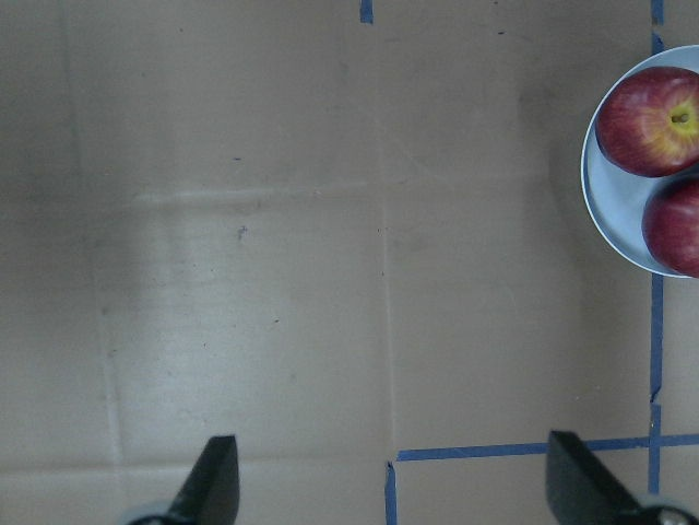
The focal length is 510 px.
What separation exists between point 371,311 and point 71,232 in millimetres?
266

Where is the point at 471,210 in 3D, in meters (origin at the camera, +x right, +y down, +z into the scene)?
(0.101, -0.044, 0.429)

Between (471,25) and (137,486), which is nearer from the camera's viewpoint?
(471,25)

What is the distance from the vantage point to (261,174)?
428mm

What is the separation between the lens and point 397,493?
0.453 metres

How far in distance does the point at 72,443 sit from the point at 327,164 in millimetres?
336

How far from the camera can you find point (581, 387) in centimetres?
44.2

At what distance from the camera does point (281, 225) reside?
0.432 meters

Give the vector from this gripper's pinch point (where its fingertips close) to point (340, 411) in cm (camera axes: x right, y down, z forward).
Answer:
(-2.2, 7.4, 28.7)

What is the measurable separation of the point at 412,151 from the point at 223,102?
16.3 centimetres

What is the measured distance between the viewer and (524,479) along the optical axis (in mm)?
450

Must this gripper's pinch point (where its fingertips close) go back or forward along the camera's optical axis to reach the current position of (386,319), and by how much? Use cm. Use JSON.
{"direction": "forward", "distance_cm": 27.9}

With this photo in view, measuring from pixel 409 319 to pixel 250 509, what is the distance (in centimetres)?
22.3

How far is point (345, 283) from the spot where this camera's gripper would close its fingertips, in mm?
280

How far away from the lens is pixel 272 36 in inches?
16.43

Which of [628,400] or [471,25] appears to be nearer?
[471,25]

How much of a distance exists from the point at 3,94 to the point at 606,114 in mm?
484

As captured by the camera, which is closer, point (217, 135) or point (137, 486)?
point (217, 135)

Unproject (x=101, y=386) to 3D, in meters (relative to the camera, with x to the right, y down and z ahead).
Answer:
(-0.221, 0.109, 0.448)

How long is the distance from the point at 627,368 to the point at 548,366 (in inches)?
2.68

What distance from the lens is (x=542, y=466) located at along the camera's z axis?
44.9 centimetres

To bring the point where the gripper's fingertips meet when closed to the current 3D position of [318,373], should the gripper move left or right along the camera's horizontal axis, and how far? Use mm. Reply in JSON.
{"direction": "left", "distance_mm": 41}

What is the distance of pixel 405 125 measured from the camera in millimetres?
423

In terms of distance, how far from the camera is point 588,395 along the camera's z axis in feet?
1.452

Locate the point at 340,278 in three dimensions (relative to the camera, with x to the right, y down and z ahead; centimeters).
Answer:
(-1.0, 1.4, 43.6)
